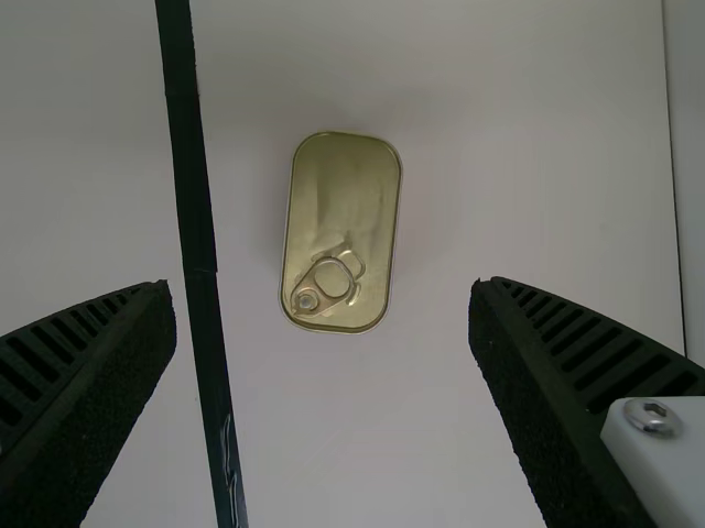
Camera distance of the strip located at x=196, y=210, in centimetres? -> About 25.7 cm
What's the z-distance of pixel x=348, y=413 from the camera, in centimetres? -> About 26.9 cm
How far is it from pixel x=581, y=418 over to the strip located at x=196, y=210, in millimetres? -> About 236 mm
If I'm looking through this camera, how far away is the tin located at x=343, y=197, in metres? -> About 0.218 m
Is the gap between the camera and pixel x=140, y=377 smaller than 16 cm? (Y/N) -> Y
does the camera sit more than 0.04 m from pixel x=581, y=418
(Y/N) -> Y
